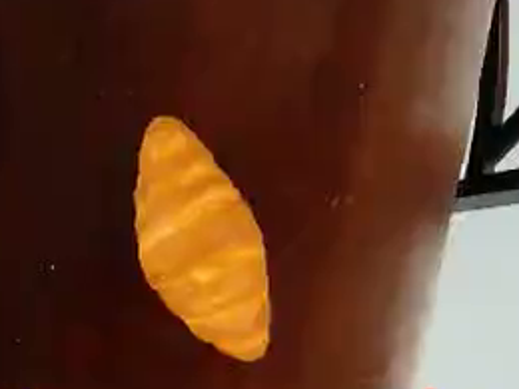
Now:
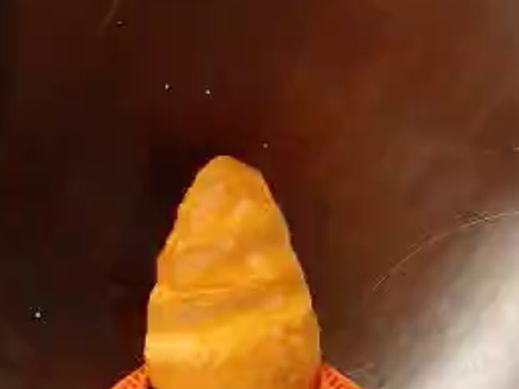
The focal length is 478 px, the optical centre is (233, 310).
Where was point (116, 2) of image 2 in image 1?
[64, 55]
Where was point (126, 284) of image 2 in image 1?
[110, 231]
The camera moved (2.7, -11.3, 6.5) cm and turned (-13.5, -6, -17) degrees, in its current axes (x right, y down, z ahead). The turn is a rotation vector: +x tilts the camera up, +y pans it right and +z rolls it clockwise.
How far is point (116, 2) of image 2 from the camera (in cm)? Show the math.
Match in image 1: (64, 55)
Lens distortion: small
Without the rotation = (64, 55) rotated by (13.5, 6, 17) degrees = (204, -144)
Disparity in y = -144 - 2 = -146 px
Pixels from centre = -144 - 310 = -454 px
Depth = (focal length · move down - pixels from centre · move ahead) / disparity = (478 · (-11.3) - (-454) · 6.5) / (-146) = (-5401.4 - (-2951)) / (-146) = -2450.4 / (-146) = 16.8 cm
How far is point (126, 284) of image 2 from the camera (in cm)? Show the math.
Match in image 1: (110, 231)
Lens distortion: small
Without the rotation = (110, 231) rotated by (13.5, 6, 17) degrees = (201, 85)
Disparity in y = 85 - 284 = -199 px
Pixels from centre = 85 - 310 = -225 px
Depth = (focal length · move down - pixels from centre · move ahead) / disparity = (478 · (-11.3) - (-225) · 6.5) / (-199) = (-5401.4 - (-1462.5)) / (-199) = -3938.9 / (-199) = 19.8 cm
